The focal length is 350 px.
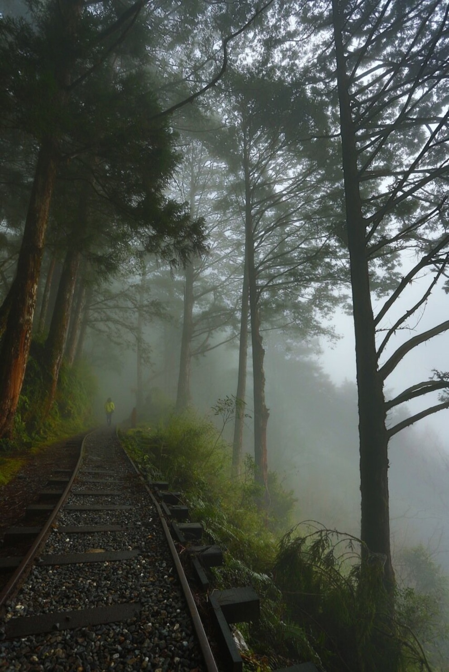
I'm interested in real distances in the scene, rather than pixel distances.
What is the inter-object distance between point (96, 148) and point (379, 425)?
7792 millimetres

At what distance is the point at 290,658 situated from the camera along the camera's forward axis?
304cm

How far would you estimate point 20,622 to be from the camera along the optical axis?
7.64 feet

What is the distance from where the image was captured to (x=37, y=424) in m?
9.92

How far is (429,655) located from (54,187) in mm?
12312

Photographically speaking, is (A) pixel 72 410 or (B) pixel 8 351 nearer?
(B) pixel 8 351

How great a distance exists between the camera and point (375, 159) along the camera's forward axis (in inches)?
368

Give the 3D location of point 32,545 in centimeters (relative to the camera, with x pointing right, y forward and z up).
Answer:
(-183, 334, -200)

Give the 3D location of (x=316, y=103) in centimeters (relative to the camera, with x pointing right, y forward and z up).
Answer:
(242, 916, 610)

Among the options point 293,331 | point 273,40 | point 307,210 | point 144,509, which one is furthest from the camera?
point 293,331

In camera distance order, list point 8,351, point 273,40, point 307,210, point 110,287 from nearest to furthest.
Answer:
point 8,351 → point 273,40 → point 307,210 → point 110,287

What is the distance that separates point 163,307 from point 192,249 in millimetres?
11719

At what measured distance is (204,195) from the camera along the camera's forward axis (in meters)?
22.4

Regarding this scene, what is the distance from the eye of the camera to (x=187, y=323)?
2042cm

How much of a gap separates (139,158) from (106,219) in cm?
344

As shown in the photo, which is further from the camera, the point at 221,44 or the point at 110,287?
the point at 110,287

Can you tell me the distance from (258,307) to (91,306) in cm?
1127

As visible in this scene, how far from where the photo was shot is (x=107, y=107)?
7.27 m

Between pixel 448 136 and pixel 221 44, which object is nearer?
pixel 448 136

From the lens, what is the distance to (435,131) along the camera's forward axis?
4.95m

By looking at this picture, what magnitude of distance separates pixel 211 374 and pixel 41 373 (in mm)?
29790

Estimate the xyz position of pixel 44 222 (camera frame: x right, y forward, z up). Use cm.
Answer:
(-400, 777, 253)

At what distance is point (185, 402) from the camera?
19.0 m
